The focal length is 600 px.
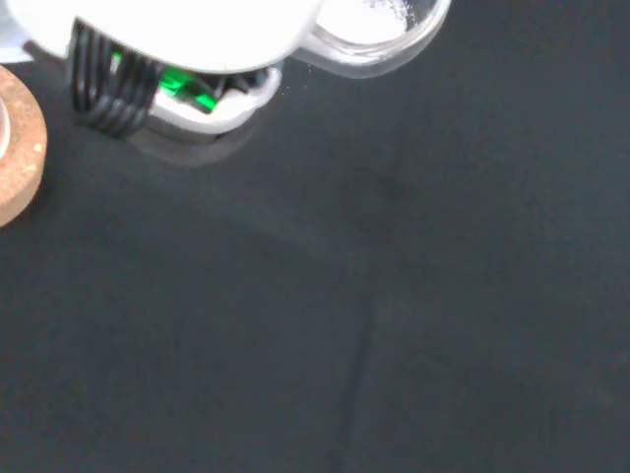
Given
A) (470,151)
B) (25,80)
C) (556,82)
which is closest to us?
(25,80)

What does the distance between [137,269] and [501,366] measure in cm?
23.1

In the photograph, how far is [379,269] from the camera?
1.190 feet

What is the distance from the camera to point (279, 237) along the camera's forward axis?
339 millimetres

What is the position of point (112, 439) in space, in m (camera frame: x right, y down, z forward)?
(-0.091, 0.090, 0.270)

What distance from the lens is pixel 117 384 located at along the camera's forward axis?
27.8 cm

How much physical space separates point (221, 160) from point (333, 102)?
91 mm

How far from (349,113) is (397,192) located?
0.060 metres

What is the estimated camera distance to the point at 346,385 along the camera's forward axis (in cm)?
32.9

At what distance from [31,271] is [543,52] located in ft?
1.392

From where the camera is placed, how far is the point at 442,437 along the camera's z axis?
347 millimetres

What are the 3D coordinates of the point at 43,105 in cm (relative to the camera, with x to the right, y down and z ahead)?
(-13.6, -6.6, 30.2)

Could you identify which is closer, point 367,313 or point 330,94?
point 367,313

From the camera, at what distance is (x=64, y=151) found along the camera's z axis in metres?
0.300

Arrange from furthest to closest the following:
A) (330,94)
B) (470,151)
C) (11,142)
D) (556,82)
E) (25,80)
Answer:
(556,82), (470,151), (330,94), (25,80), (11,142)

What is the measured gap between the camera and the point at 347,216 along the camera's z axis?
0.364m

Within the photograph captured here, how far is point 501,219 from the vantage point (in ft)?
1.384

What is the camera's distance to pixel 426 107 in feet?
1.385

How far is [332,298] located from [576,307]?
0.195m

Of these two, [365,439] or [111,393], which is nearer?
[111,393]

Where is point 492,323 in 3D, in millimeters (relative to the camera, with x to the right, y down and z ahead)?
(113, 56, 389)

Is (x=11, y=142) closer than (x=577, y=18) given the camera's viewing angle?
Yes

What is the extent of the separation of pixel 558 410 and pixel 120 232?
11.52 inches
